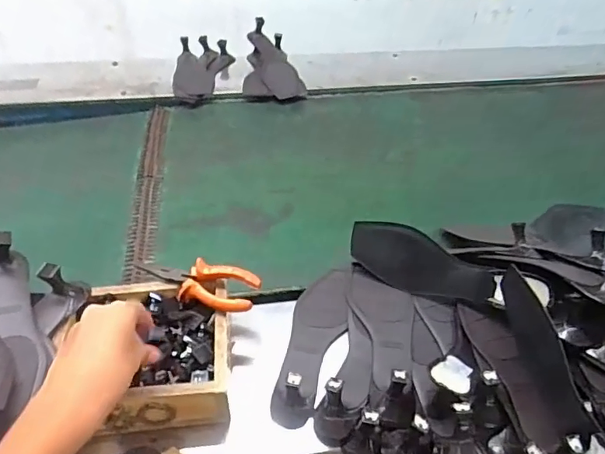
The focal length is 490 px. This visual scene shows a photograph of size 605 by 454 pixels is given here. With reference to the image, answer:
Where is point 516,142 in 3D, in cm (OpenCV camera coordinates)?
(44.2, -17.4, 100.3)

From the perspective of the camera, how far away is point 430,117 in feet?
3.561

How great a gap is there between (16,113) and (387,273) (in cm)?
84.4

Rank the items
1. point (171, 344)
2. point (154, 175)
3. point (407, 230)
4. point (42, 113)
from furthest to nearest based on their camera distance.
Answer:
point (42, 113), point (154, 175), point (407, 230), point (171, 344)

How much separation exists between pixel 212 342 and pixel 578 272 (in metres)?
0.429

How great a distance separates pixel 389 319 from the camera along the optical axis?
59.5cm

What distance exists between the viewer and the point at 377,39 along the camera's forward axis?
207.0cm

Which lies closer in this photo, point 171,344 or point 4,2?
point 171,344

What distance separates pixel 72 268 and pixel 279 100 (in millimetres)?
575

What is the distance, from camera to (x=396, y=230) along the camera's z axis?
0.630 m

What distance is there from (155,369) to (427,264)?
0.345m

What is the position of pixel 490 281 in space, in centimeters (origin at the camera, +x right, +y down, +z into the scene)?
(22.5, 6.6, 58.2)

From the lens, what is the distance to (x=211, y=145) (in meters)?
0.925

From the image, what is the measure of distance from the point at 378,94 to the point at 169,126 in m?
0.474

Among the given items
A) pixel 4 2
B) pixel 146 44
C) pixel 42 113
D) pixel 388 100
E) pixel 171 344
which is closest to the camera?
pixel 171 344

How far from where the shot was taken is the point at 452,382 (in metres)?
0.486

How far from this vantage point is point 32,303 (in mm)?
532

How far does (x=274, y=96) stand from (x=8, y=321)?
733mm

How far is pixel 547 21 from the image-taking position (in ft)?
6.686

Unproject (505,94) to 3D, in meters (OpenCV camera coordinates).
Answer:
(0.461, -0.302, 1.108)

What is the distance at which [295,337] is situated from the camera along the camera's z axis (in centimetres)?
58.6

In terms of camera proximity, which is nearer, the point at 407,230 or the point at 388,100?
the point at 407,230

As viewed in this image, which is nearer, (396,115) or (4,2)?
(396,115)
